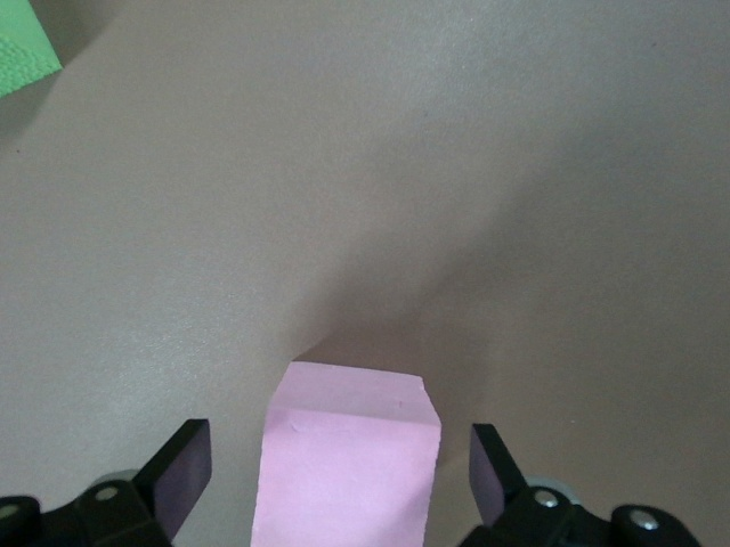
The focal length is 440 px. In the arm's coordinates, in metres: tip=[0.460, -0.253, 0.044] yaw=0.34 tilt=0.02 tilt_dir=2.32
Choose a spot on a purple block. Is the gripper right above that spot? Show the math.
Purple block: at (354, 433)
Where the gripper would land: (340, 445)
Offset right in the picture ≈ 0.006 m
Offset up in the picture ≈ 0.007 m
Picture right, in the arm's axes = (cos(yaw), sin(yaw)) = (cos(0.34), sin(0.34)) = (0.943, 0.333)
Picture up, in the arm's axes = (-sin(yaw), cos(yaw)) = (-0.333, 0.943)
Move = offset right × picture right + offset up × picture up = 0.006 × (0.943, 0.333) + 0.007 × (-0.333, 0.943) = (0.003, 0.009) m
New position = tip + move = (0.460, -0.253) + (0.003, 0.009) = (0.463, -0.244) m
Distance to move = √(0.003² + 0.009²) = 0.009 m
Lined up (within 0.02 m)? 0.009 < 0.02, so yes
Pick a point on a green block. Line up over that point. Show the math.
Green block: at (29, 59)
Where the gripper would land: (340, 445)
Offset right in the picture ≈ -0.131 m
Offset up in the picture ≈ 0.157 m
Picture right, in the arm's axes = (cos(yaw), sin(yaw)) = (cos(0.34), sin(0.34)) = (0.943, 0.333)
Picture up, in the arm's axes = (-sin(yaw), cos(yaw)) = (-0.333, 0.943)
Move = offset right × picture right + offset up × picture up = -0.131 × (0.943, 0.333) + 0.157 × (-0.333, 0.943) = (-0.176, 0.104) m
New position = tip + move = (0.460, -0.253) + (-0.176, 0.104) = (0.284, -0.149) m
Distance to move = √((-0.176)² + 0.104²) = 0.204 m
Already lined up (within 0.02 m)? 0.204 ≥ 0.02, so no
